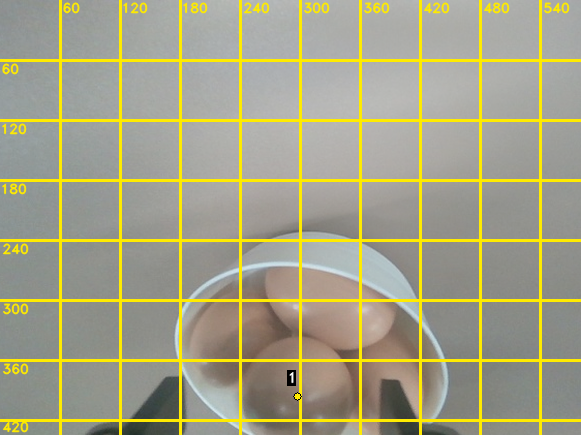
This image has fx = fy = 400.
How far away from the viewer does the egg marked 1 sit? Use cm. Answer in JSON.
{"result_cm": 14.4}
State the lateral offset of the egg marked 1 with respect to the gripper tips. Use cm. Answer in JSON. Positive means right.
{"right_cm": 0.5}
